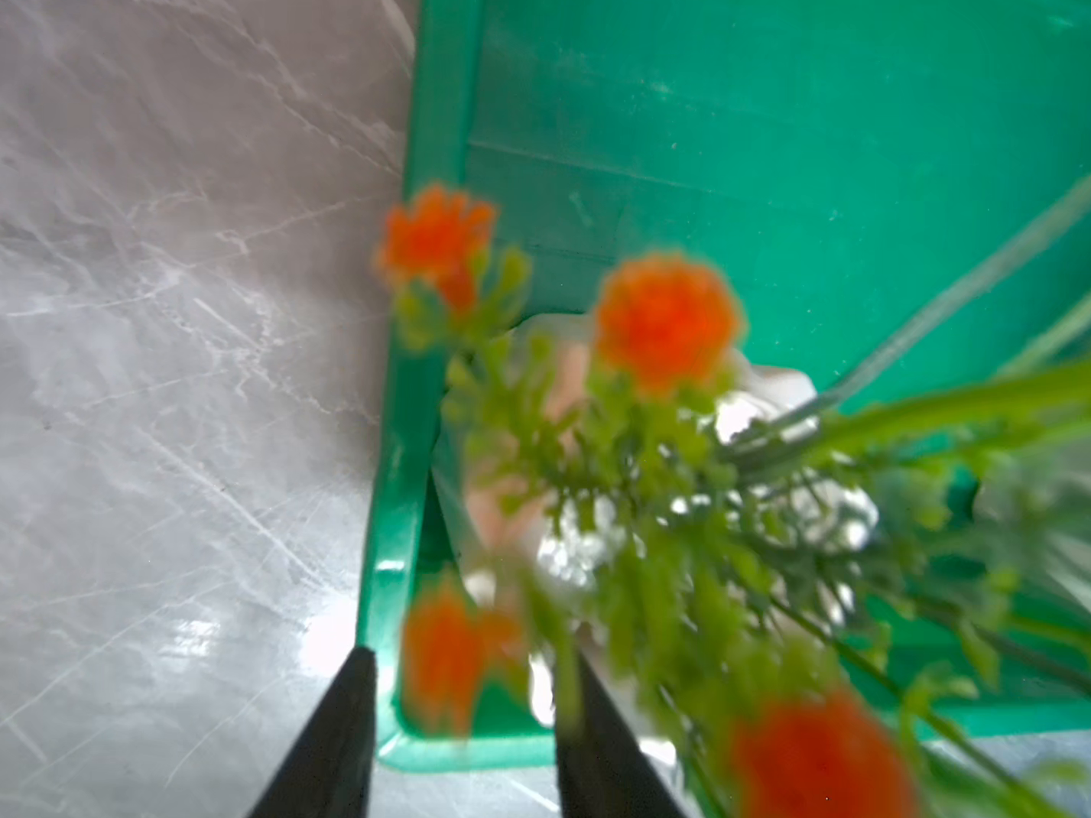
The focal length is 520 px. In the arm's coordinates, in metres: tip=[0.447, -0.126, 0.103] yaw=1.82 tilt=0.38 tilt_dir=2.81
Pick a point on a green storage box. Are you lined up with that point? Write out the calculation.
Green storage box: pixel (816, 108)
Spot straight below the gripper: (416, 501)
Error right in the image ≈ 0.139 m
Error up in the image ≈ 0.125 m
Image right, in the arm's axes = (cos(yaw), sin(yaw)) = (cos(1.82), sin(1.82)) = (-0.247, 0.969)
Image up, in the arm's axes = (-sin(yaw), cos(yaw)) = (-0.969, -0.247)
Move = error right * image right + error up * image up = 0.139 * (-0.247, 0.969) + 0.125 * (-0.969, -0.247) = (-0.155, 0.104) m
Goal = tip + move = (0.447, -0.126) + (-0.155, 0.104) = (0.292, -0.022) m
Length of the move = sqrt((-0.155)^2 + 0.104^2) = 0.187 m
Lined up (within 0.02 m)? 0.187 >= 0.02, so no
